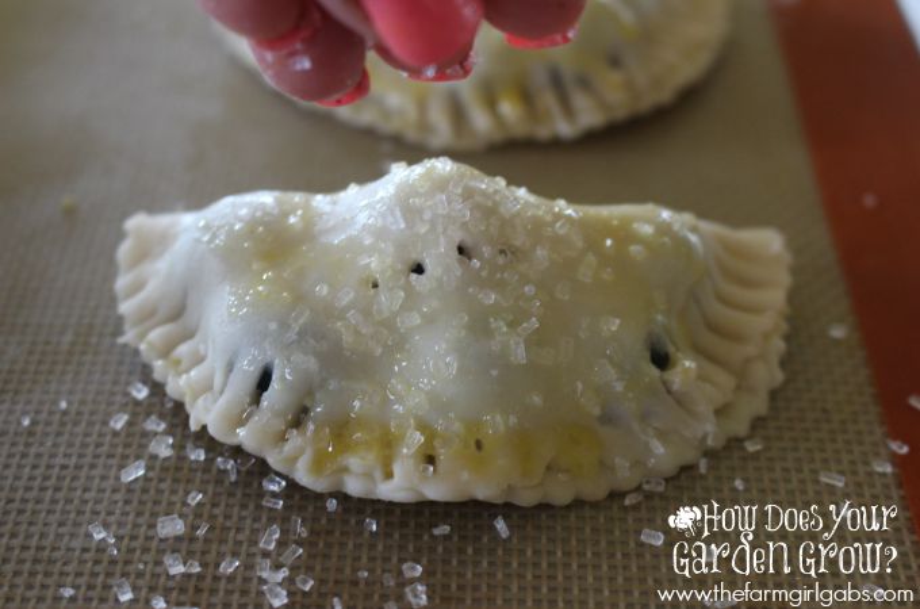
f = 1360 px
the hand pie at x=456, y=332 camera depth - 8.8 inches
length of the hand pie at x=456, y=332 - 4.4 inches
